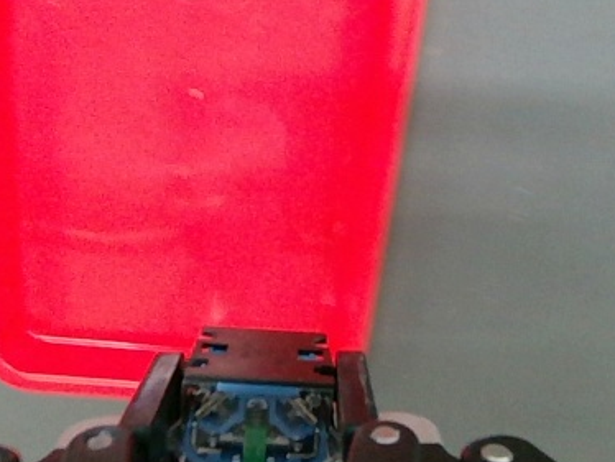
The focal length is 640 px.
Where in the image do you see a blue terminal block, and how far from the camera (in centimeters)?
(257, 448), 13.0 centimeters

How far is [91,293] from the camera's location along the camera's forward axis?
1.481ft

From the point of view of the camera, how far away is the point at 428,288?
46.3 cm

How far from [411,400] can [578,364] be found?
5.10 inches

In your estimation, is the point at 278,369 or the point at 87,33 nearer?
the point at 278,369

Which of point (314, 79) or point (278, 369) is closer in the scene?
point (278, 369)

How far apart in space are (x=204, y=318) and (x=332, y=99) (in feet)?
0.601

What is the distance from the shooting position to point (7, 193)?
40.8 cm

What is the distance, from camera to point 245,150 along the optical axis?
0.409 meters

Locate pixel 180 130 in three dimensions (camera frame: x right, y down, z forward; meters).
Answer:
(-0.081, -0.064, 0.402)

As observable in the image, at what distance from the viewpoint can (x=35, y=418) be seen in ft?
1.635

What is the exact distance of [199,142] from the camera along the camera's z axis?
40.5 cm

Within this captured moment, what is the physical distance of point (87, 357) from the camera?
46.5 cm

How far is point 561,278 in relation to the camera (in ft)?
1.524

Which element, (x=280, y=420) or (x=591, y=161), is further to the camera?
(x=591, y=161)

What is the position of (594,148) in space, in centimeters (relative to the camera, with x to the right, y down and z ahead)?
(19.1, -5.5, 42.2)

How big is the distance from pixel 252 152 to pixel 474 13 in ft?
0.534

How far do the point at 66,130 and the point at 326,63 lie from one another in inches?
6.68
